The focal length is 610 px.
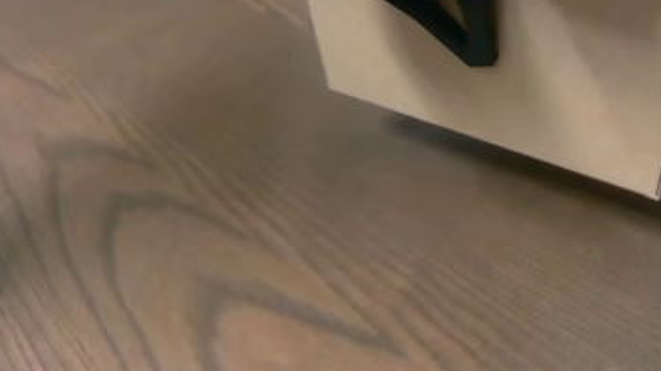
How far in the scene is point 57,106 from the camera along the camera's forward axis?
51.0 cm

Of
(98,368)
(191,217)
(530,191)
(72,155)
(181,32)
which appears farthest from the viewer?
(181,32)

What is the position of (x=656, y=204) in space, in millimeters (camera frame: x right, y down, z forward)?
(172, 10, 304)

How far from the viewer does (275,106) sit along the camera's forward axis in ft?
1.471

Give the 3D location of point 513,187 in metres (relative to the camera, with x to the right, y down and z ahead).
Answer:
(0.103, 0.001, 0.336)

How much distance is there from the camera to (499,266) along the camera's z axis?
29.5cm

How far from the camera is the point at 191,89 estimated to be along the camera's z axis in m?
0.491

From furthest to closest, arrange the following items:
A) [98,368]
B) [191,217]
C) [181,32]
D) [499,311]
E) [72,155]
[181,32], [72,155], [191,217], [98,368], [499,311]

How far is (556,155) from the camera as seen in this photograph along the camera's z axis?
275 millimetres

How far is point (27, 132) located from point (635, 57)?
16.87 inches

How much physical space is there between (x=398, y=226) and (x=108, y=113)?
265 mm

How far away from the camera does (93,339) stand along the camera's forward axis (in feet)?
1.026

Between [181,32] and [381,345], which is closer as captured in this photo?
[381,345]

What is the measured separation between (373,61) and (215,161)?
142 millimetres

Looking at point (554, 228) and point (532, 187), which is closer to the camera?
point (554, 228)

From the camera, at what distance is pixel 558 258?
29.0cm

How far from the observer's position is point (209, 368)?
284 mm

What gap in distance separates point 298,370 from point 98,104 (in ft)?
1.024

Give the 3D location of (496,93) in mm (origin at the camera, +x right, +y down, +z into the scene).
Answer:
(77, -42, 278)

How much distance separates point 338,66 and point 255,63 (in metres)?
0.181

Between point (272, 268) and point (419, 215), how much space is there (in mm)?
84

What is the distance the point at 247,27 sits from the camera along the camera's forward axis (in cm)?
56.1

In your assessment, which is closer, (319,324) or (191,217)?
(319,324)
